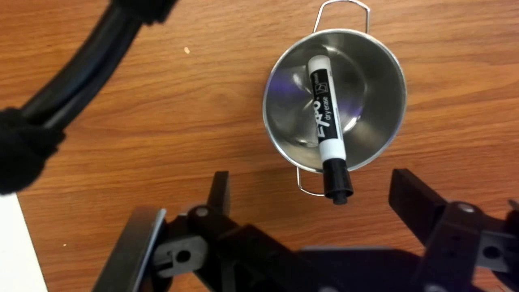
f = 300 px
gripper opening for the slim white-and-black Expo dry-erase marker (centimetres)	1.9
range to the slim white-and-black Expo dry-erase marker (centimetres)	22.7
